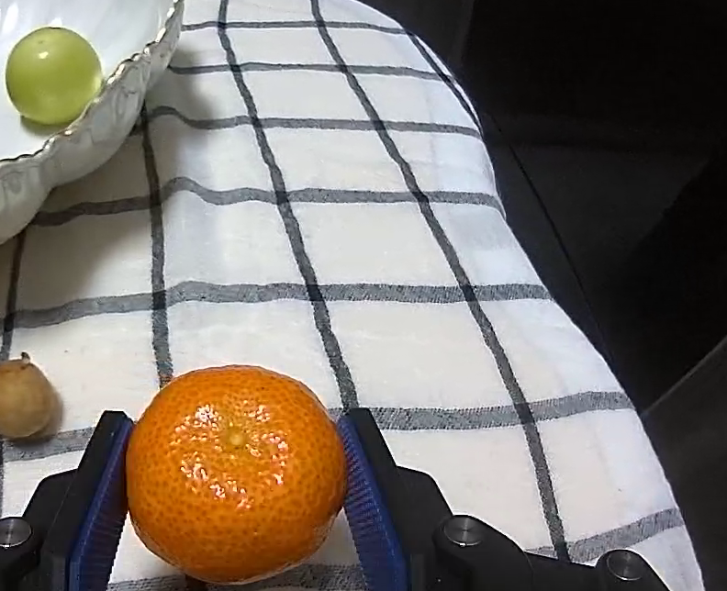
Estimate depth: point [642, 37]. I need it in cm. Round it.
about 46 cm

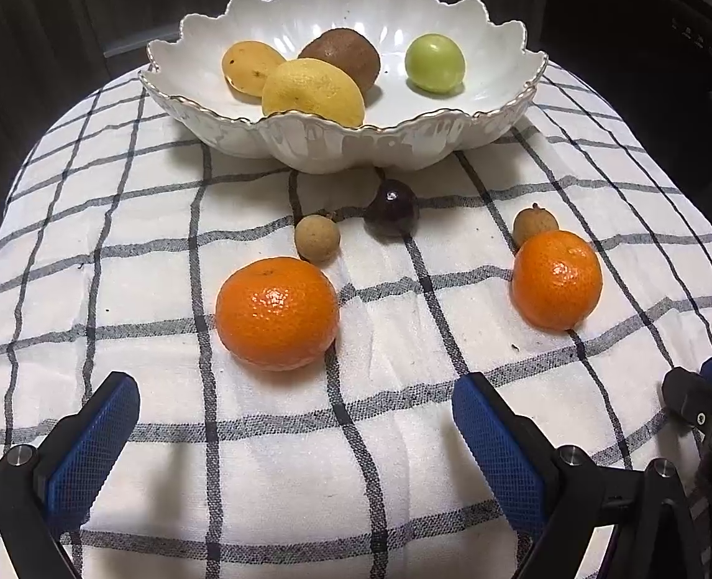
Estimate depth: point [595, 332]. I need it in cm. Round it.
about 17 cm

